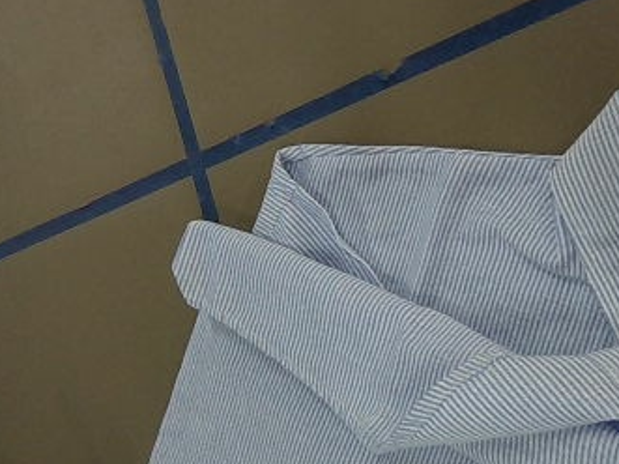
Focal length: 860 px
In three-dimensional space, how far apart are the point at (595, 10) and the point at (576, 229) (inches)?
3.5 inches
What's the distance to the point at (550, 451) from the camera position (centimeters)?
35.6 centimeters
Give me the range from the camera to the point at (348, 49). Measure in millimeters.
419 millimeters
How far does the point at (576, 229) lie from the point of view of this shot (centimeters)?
35.1 centimeters
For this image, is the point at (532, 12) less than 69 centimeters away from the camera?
yes
